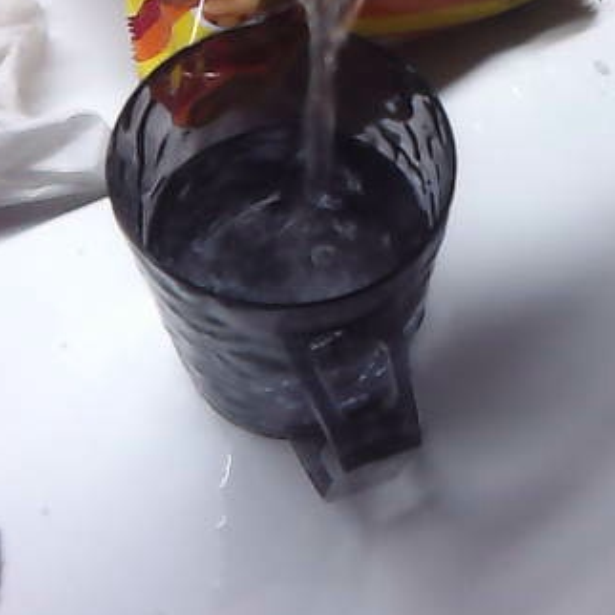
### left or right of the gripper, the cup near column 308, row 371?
left

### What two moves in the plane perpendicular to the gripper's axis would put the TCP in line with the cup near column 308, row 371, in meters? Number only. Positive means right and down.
[-0.014, 0.050]

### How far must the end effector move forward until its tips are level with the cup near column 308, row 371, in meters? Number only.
0.093

